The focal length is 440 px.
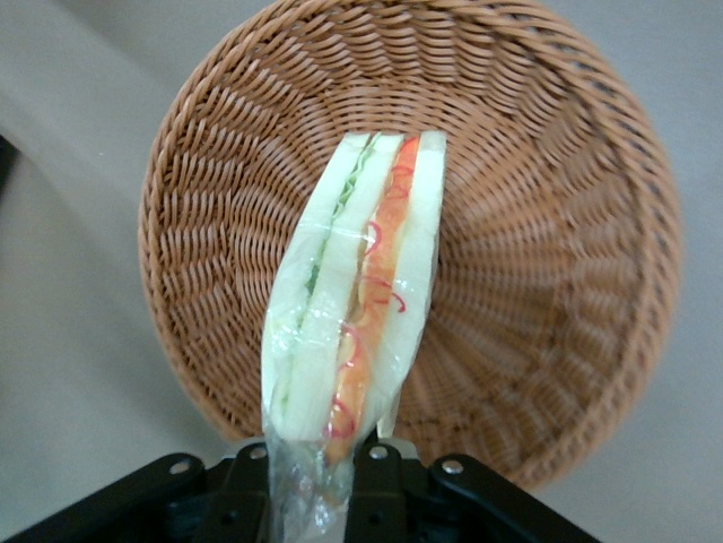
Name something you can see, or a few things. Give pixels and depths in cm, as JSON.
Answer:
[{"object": "sandwich", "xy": [354, 293], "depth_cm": 14.3}, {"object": "basket", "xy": [532, 226], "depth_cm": 24.6}]

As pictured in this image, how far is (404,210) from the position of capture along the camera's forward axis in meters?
0.160

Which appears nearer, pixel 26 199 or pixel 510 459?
pixel 510 459

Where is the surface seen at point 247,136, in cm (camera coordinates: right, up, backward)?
(-7.3, 8.8, -27.4)

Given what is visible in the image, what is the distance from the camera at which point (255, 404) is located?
0.960ft

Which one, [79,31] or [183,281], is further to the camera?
[79,31]

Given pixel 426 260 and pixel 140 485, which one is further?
pixel 426 260

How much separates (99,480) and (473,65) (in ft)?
1.501

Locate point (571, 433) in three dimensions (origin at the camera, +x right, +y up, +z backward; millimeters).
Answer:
(108, -81, -227)

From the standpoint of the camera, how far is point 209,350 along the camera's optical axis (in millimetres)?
292

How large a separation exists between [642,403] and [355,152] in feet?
0.758

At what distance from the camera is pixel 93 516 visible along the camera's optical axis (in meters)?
0.092

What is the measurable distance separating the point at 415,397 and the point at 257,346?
115 millimetres

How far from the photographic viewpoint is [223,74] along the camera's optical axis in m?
0.234

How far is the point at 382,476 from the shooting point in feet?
0.346

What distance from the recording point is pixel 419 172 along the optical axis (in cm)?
17.1

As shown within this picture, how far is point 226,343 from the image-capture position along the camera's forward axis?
300mm

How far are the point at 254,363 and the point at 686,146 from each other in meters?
0.289
